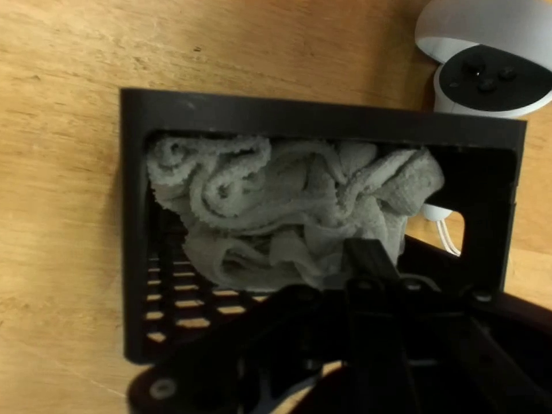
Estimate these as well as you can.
What depth would a depth sensor at the camera report for point <291, 178>, in inches? Roughly is fine. Don't use digits. Answer: seven inches
What depth would a depth sensor at the camera report for the crumpled white towel seen at <286, 202>, in inches? Roughly is fine. Don't use digits. Answer: seven inches
What depth would a depth sensor at the camera report for point <42, 289>, in inches? Roughly is fine. Don't use digits. Answer: nine inches
What depth would a depth sensor at the camera report for point <183, 145>, in inches? Roughly is fine. Don't use digits. Answer: six inches
What depth would a depth sensor at the camera report for point <35, 87>, in inches? Roughly is fine. Don't use digits. Answer: nine inches
What depth would a depth sensor at the camera report for point <129, 60>, in inches? Roughly is fine. Don't use digits. Answer: nine inches
is point <386, 255> nearer to camera compared to point <419, 218>
(Y/N) Answer: Y
